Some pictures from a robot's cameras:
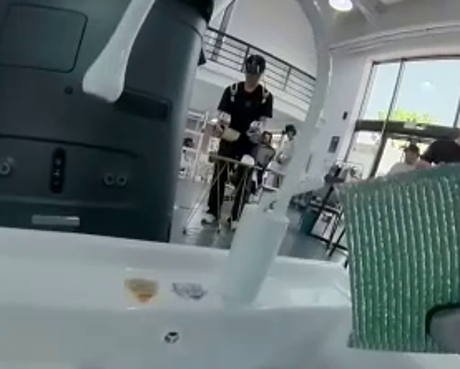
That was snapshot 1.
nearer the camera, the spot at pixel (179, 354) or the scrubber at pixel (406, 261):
scrubber at pixel (406, 261)
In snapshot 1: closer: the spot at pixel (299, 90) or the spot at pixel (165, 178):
spot at pixel (165, 178)
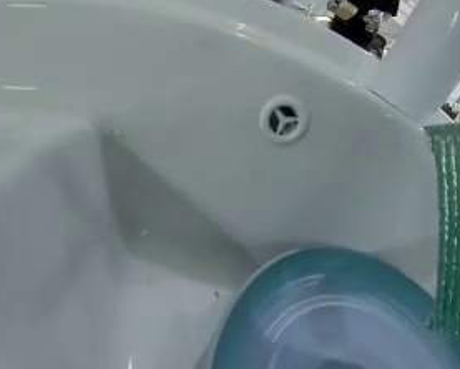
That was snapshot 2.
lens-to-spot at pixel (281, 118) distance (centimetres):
15.1
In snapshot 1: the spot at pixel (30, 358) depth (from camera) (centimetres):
16.6
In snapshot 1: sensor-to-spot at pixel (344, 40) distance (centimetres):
577.0
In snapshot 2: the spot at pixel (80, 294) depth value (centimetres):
10.1
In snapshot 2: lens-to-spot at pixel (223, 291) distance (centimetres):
17.2
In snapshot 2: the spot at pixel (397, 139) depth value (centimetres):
16.1
